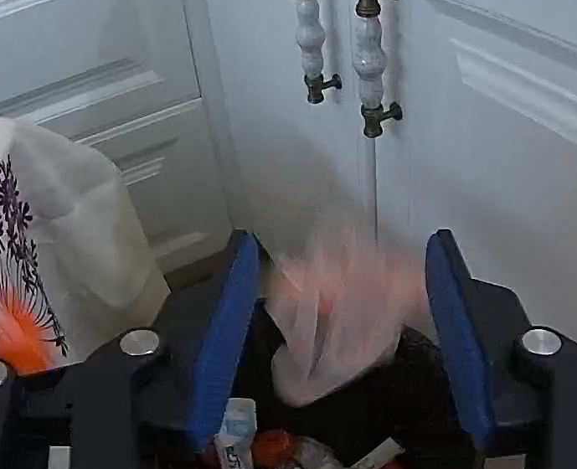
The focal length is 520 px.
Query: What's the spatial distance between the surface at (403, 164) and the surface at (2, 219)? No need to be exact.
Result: 293 millimetres.
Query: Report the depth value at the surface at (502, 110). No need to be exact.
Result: 267 millimetres.
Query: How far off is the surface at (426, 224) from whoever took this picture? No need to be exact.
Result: 395 millimetres.
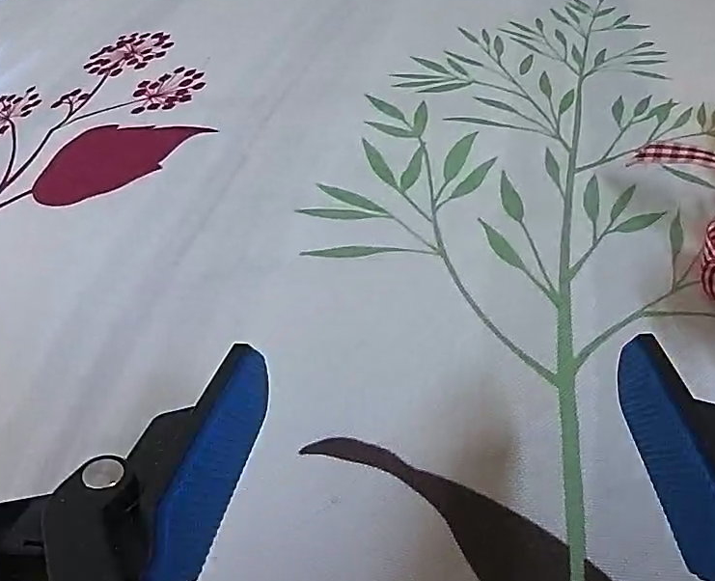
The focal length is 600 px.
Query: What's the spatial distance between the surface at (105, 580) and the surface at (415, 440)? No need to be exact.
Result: 91 millimetres.
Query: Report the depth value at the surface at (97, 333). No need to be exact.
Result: 174 millimetres.
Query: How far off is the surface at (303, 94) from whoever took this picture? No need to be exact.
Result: 248 millimetres.
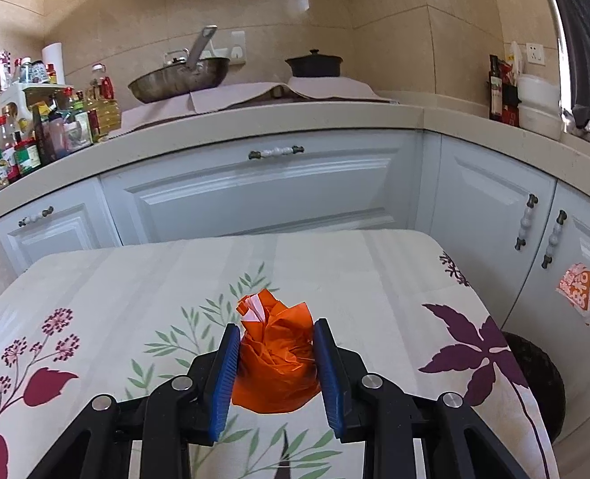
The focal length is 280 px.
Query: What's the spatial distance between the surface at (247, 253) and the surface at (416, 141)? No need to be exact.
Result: 568 millimetres.
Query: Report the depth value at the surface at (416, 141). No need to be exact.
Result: 651 millimetres.
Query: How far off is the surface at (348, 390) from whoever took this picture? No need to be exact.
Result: 71 millimetres.
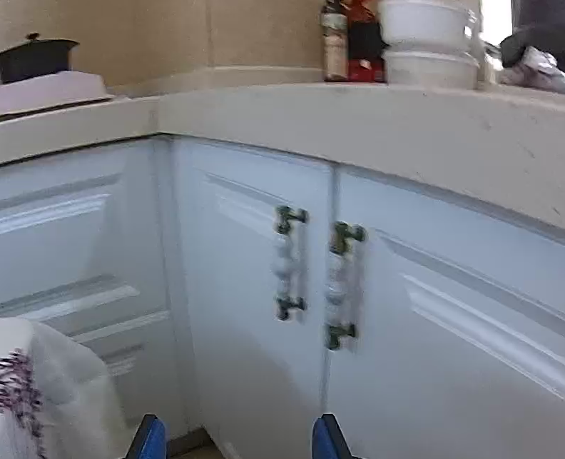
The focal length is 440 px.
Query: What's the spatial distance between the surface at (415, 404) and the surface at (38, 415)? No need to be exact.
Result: 318 millimetres.
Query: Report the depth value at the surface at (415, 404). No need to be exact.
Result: 333 millimetres.
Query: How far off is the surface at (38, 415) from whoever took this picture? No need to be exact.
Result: 300 millimetres.
